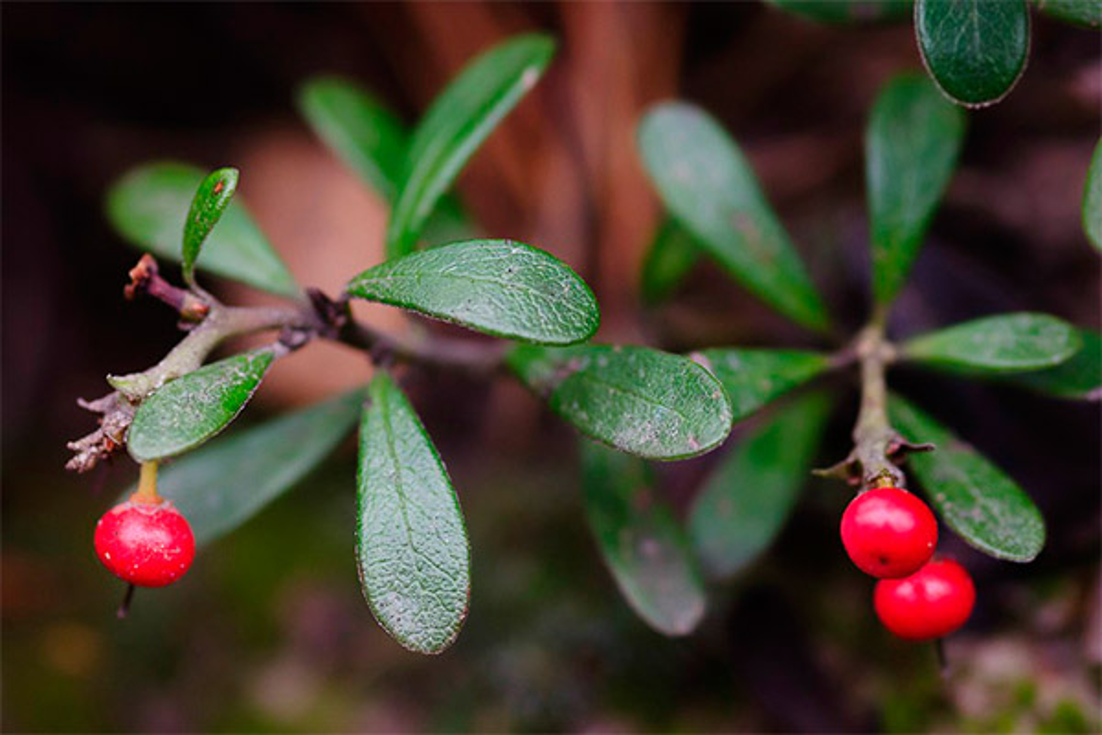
**What is the direct line distance between the bearberry fruit at 926,601 and the pair of red berry at 906,565? Give it in centimeters.**
0.8 cm.

**What length does the pair of red berry at 906,565 have? Give it in centimeters.**
1.2 cm.

**What's the biggest dimension of the green leaf at 408,528?
A) 1.2 cm
B) 0.6 cm
C) 4.4 cm
D) 2.3 cm**
D) 2.3 cm

**gripper aperture needed for the green leaf at 408,528? Give it in centimeters.**
0.8 cm.

**Guess how far the bearberry fruit at 926,601 is from the lens.
A) 11.6 cm
B) 5.5 cm
C) 3.7 cm
D) 8.0 cm**
A) 11.6 cm

